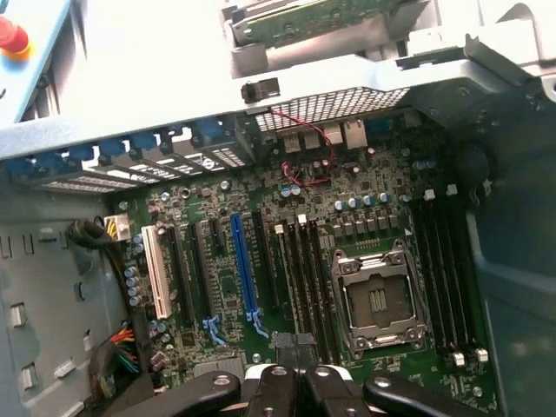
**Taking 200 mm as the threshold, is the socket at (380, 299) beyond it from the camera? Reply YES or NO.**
YES

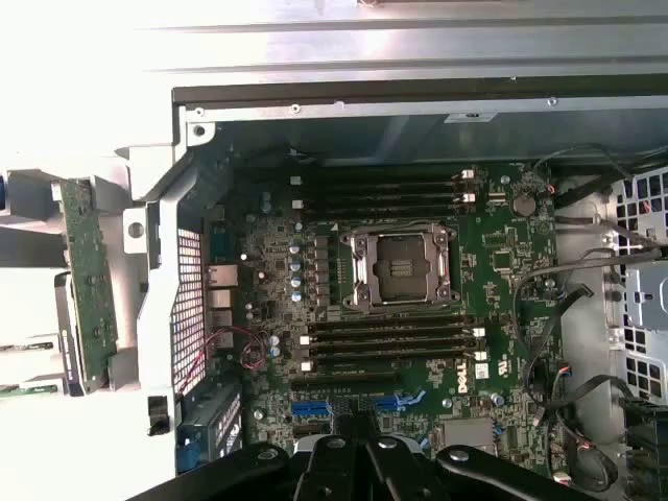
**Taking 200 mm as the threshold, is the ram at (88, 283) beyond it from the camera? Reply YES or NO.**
YES

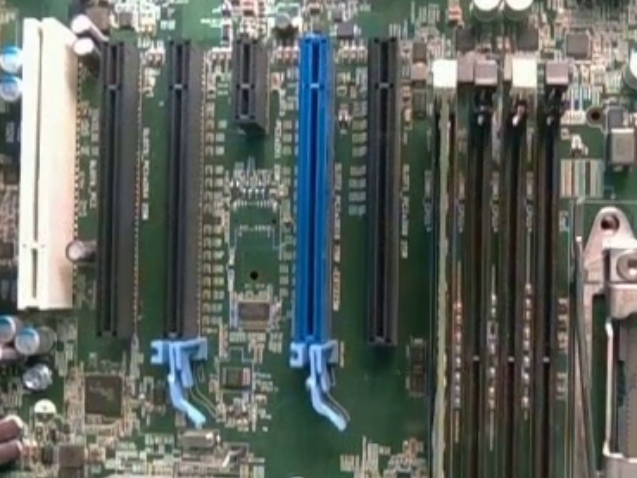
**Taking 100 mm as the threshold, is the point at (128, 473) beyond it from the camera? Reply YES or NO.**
YES

